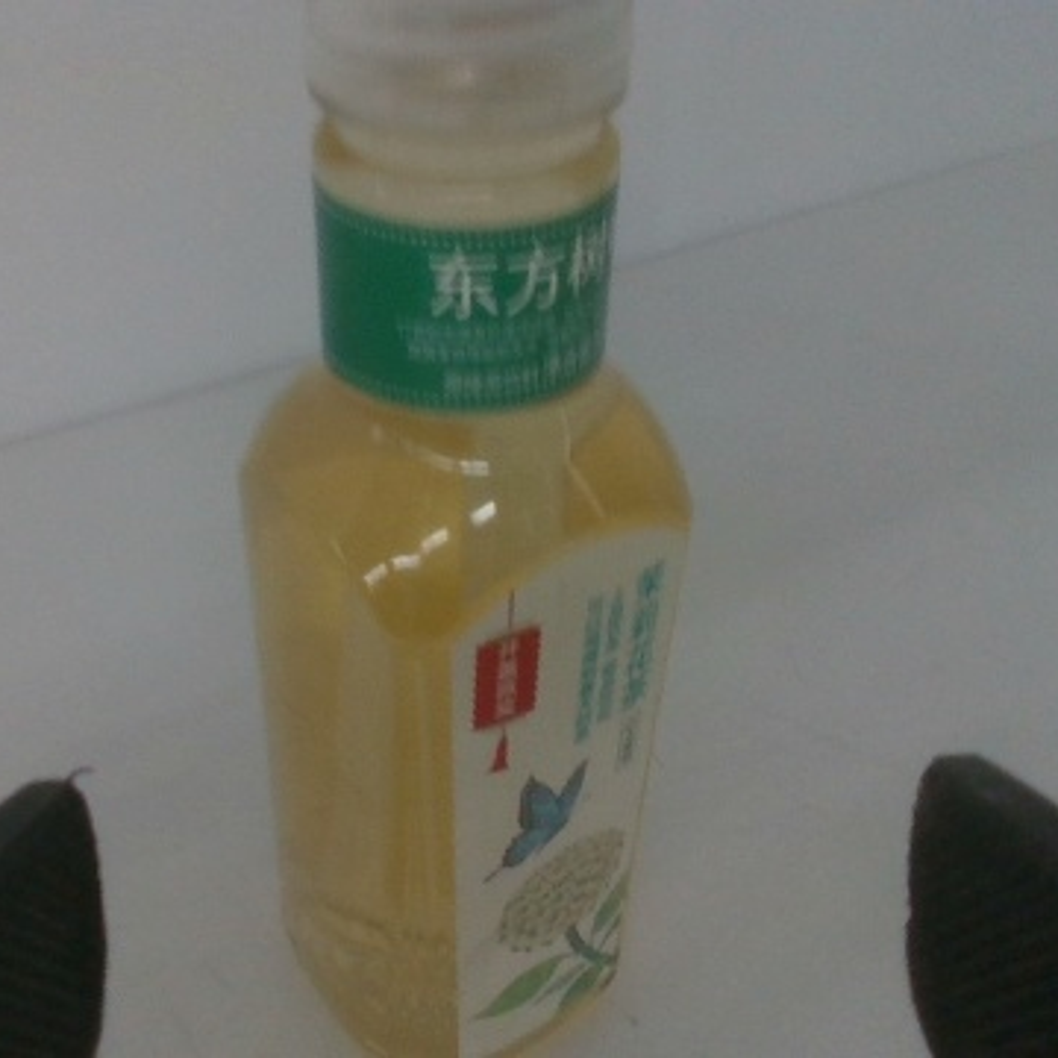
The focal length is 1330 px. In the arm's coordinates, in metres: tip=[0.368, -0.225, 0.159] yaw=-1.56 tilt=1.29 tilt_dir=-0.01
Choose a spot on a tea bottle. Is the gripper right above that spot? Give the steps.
Tea bottle: pixel (471, 677)
Where the gripper would land: below the image
Error right in the image ≈ 0.000 m
Error up in the image ≈ 0.060 m
Image right, in the arm's axes = (cos(yaw), sin(yaw)) = (cos(-1.56), sin(-1.56)) = (0.011, -1.000)
Image up, in the arm's axes = (-sin(yaw), cos(yaw)) = (1.000, 0.011)
Move = error right * image right + error up * image up = 0.000 * (0.011, -1.000) + 0.060 * (1.000, 0.011) = (0.060, 0.001) m
New position = tip + move = (0.368, -0.225) + (0.060, 0.001) = (0.428, -0.224) m
Distance to move = sqrt(0.060^2 + 0.001^2) = 0.060 m
Lined up (within 0.02 m)? 0.060 >= 0.02, so no
